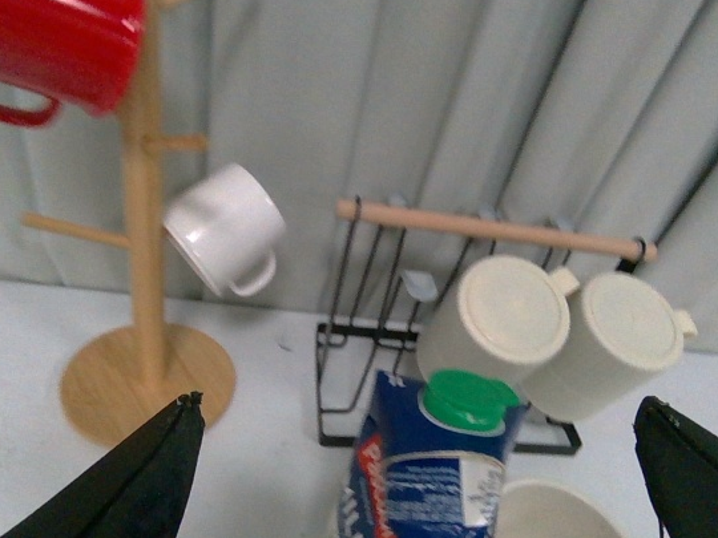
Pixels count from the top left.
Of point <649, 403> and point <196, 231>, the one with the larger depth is point <196, 231>.
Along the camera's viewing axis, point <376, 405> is 214 mm out.
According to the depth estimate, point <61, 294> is 477 mm from the camera.
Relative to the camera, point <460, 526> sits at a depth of 162 mm.
